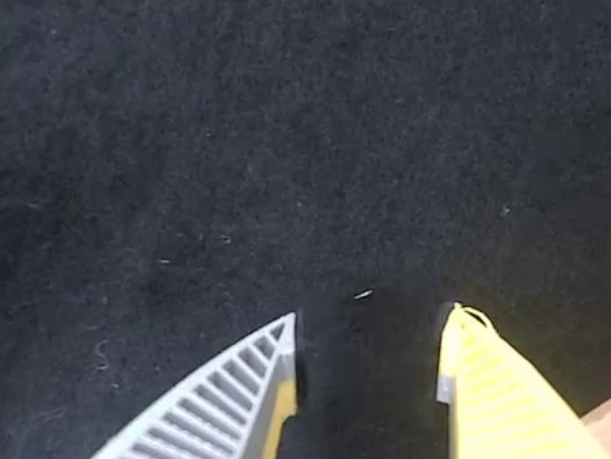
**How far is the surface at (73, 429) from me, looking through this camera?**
Somewhere near 137 millimetres.

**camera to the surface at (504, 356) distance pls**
I'd say 110 millimetres.

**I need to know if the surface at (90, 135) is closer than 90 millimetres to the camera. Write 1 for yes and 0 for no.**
0

